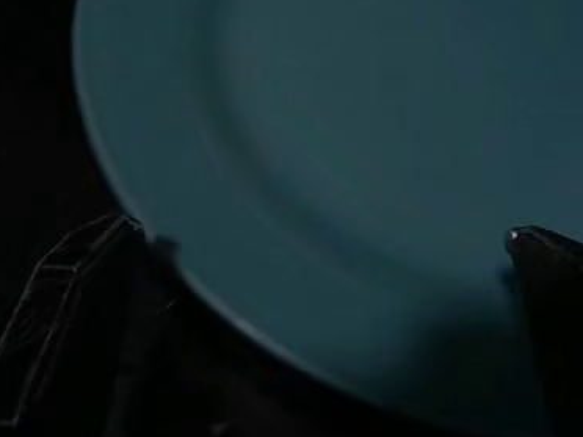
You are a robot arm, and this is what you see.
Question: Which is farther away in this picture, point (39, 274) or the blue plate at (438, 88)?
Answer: The blue plate at (438, 88)

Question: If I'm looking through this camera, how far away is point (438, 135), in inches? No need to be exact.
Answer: Around 6 inches

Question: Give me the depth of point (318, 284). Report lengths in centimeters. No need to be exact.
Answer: Around 12 centimeters

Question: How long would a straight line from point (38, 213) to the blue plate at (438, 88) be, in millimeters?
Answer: Around 102 millimeters

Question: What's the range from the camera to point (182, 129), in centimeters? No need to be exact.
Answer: Around 14 centimeters

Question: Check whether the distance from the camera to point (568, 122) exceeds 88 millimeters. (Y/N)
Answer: Y

